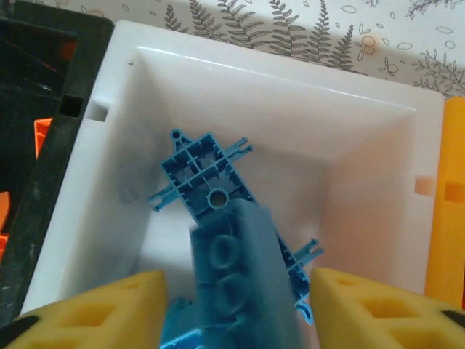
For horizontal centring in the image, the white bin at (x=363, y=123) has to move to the left.
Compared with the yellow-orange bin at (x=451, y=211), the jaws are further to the left in the image.
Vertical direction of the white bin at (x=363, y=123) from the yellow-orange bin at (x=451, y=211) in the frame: up
